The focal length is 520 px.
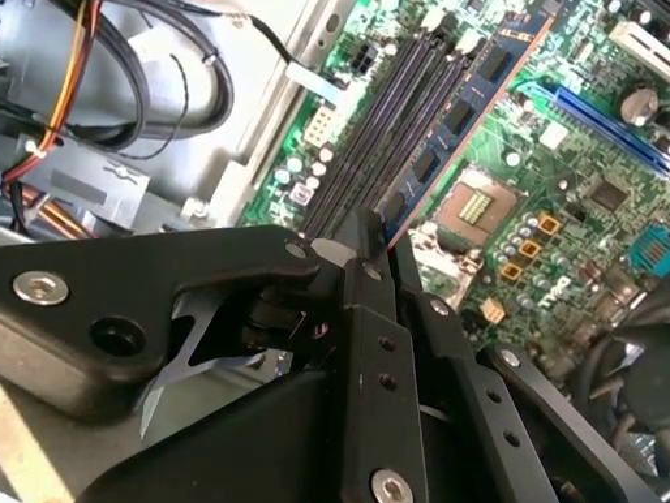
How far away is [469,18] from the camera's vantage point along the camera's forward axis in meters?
0.261

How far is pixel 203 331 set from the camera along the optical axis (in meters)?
0.103

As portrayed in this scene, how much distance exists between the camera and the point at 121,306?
0.074m

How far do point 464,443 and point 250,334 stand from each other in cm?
4.8

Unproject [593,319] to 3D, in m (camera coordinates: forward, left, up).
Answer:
(0.344, -0.177, -0.047)

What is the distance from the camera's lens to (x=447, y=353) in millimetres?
104

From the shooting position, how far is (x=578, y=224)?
31.2 centimetres

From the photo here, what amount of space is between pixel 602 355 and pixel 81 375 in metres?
0.297

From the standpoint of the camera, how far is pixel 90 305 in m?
0.071

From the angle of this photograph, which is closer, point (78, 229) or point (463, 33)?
point (463, 33)

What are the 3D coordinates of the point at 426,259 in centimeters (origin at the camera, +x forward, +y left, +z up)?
(31.6, -5.7, -0.5)

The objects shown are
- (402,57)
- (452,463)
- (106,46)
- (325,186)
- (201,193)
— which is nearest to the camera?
(452,463)

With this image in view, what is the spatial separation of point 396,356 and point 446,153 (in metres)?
0.071

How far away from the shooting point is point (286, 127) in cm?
29.4

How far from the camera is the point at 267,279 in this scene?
0.324 feet

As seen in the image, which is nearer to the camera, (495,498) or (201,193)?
(495,498)

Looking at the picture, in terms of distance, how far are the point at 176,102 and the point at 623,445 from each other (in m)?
0.303
